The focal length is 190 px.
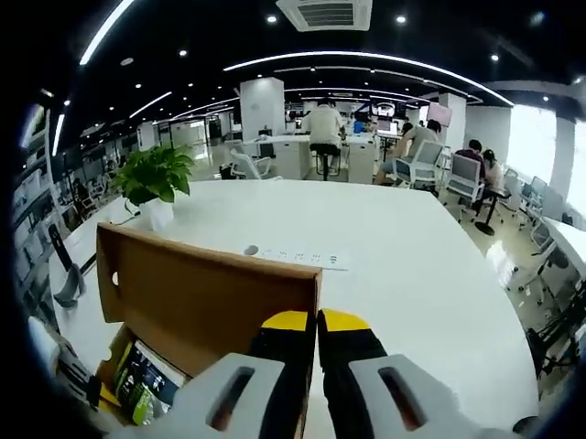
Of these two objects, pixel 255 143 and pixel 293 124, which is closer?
pixel 255 143

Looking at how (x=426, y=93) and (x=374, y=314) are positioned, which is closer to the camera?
(x=374, y=314)

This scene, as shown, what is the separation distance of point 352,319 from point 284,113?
20.010 ft

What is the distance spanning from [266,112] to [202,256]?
561.9cm

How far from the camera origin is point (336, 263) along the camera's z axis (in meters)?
0.444

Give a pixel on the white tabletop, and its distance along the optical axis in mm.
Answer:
(403, 274), 399 mm

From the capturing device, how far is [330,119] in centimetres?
223.3

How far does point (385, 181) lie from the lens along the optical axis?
2.649 meters

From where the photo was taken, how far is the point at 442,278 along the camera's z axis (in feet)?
1.222

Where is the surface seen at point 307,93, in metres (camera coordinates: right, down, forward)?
(-0.059, -4.301, 5.321)

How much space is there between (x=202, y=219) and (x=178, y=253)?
59.2 centimetres

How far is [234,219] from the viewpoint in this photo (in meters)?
0.633

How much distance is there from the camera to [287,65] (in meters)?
3.623

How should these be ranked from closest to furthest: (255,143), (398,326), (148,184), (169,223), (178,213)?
(398,326), (148,184), (169,223), (178,213), (255,143)

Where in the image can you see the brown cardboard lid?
(206, 297)

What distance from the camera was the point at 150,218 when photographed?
542 mm

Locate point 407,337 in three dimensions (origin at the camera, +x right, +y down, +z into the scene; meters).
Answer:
(0.173, 0.200, 0.262)

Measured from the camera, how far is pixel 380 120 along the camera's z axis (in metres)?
2.748

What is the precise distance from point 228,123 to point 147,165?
236.40 inches
